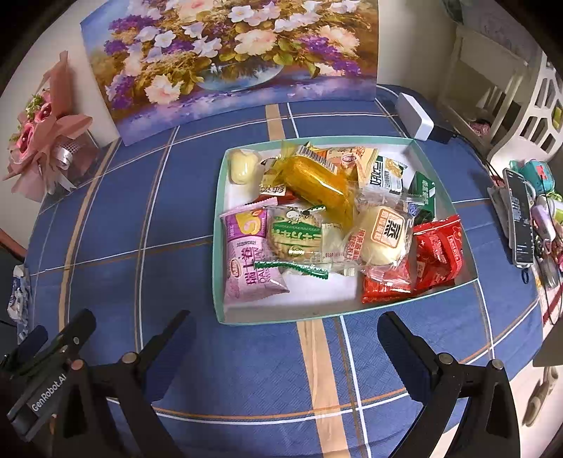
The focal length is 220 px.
Q1. Say which is nearer to the lens: pixel 439,384 or pixel 298,151.
(A) pixel 298,151 (B) pixel 439,384
A1. B

Q2. Say which is nearer to the lens: pixel 259,283 or pixel 373,143.
(A) pixel 373,143 (B) pixel 259,283
A2. B

Q3. Would you say pixel 232,379 lies more than 10cm from where the camera is?
(A) Yes (B) No
A3. A

Q4. If I'm looking through this camera, how far away is pixel 391,410?
(A) 8.6cm (B) 15.8cm (C) 53.1cm (D) 28.9cm
A4. B

Q5. Find the distance between pixel 232,379 and pixel 373,143.
(A) 75.7cm (B) 36.2cm (C) 158.5cm (D) 17.3cm
A5. B

Q6. What's the range from the camera to pixel 214,355?
(A) 7.9cm (B) 20.0cm (C) 12.5cm
A6. B

